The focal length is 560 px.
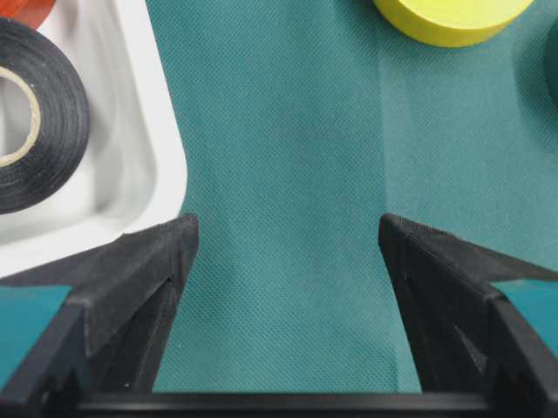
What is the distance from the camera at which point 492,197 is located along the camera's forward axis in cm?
22.7

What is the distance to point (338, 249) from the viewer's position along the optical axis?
0.222 meters

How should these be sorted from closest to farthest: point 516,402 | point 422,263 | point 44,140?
point 516,402, point 422,263, point 44,140

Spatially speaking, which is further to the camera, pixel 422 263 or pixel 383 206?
pixel 383 206

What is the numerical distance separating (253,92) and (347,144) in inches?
1.73

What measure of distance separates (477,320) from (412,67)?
16.1 cm

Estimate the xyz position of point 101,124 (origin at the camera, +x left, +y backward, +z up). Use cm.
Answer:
(6.7, -22.1, 3.2)

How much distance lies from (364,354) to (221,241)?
7.2 cm

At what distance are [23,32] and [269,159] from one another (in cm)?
10.0

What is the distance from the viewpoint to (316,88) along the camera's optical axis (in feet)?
0.752

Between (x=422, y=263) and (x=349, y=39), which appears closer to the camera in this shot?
(x=422, y=263)

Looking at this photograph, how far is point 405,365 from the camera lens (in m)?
0.218

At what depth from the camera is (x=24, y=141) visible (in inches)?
8.61

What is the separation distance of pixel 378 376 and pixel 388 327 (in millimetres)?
19

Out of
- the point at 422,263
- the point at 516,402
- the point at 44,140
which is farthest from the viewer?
the point at 44,140

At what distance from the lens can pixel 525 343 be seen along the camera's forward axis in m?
0.087

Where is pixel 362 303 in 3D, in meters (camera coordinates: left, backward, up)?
(-0.036, -0.220, -0.039)

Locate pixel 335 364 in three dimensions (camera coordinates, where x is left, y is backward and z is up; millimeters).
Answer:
(-25, -216, -62)

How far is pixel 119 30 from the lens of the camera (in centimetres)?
18.9

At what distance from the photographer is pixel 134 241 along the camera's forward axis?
0.434ft

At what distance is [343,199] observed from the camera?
0.224 meters

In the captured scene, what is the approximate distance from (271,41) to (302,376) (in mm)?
136

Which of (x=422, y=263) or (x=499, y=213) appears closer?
(x=422, y=263)
